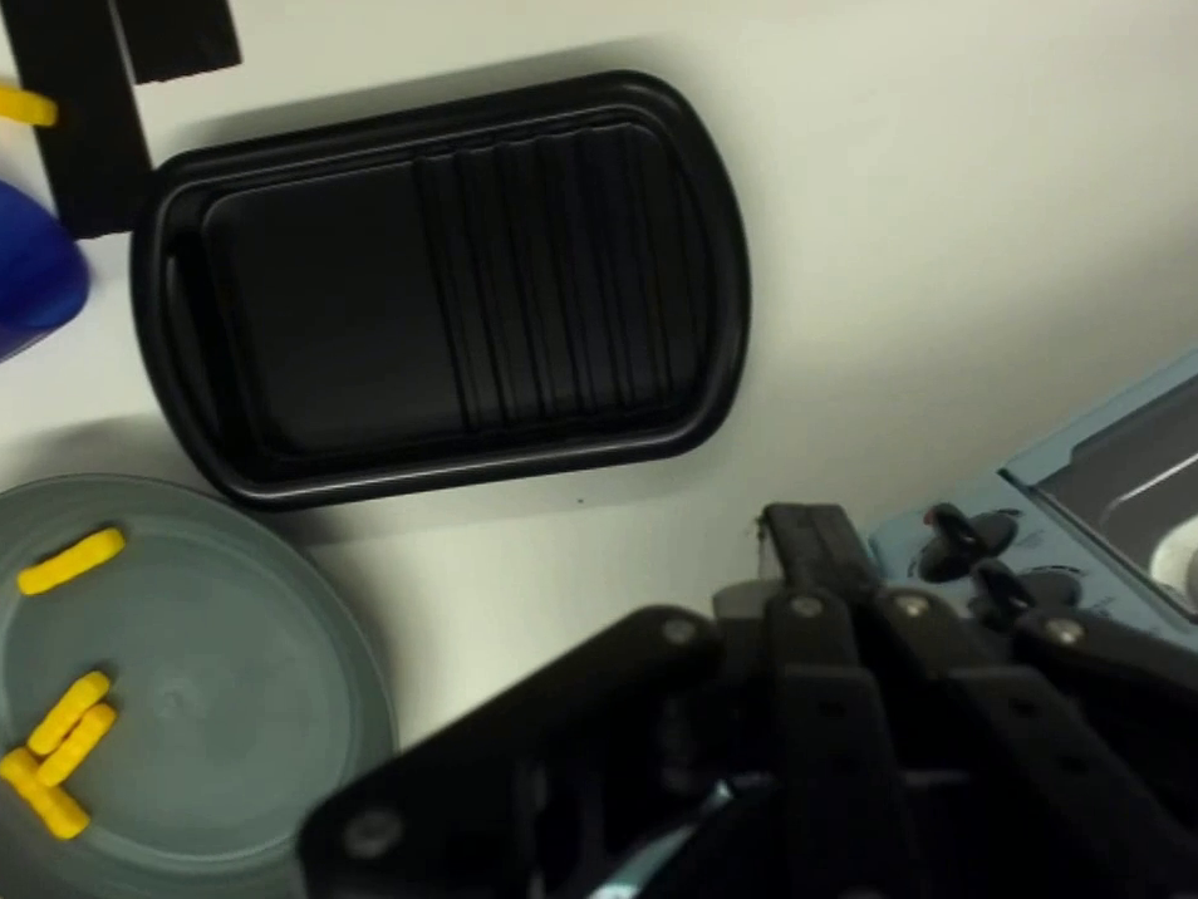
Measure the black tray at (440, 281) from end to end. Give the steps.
True size ~ 26.5 cm
Opposite edges: (143, 357), (744, 244)
Size in pixels = sqrt((744 - 143)**2 + (357 - 244)**2) = 612 px
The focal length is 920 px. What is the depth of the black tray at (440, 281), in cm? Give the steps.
Depth = focal length * true size / size in pixels = 920 * 26.5 / 612 = 39.8 cm
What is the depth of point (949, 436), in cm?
41.8
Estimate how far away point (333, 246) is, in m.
0.415
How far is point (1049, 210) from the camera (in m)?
0.389
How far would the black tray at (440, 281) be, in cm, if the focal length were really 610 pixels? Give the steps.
Depth = focal length * true size / size in pixels = 610 * 26.5 / 612 = 26.4 cm
